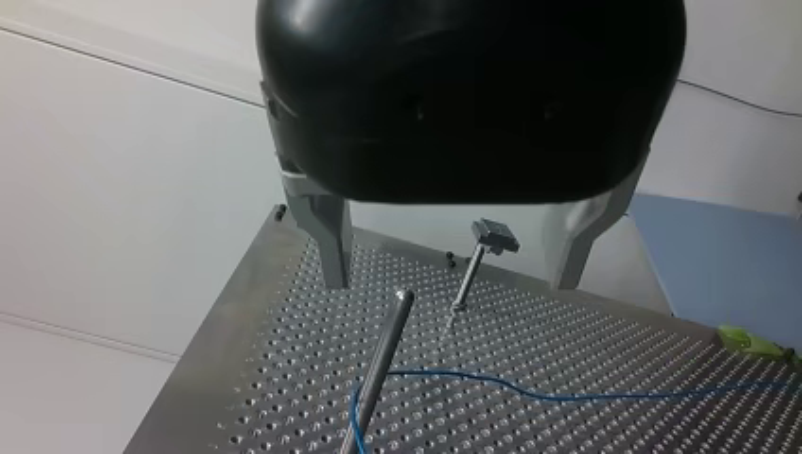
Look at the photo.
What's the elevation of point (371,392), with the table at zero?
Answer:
88 millimetres
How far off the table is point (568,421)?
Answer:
0 millimetres
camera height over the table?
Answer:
293 millimetres
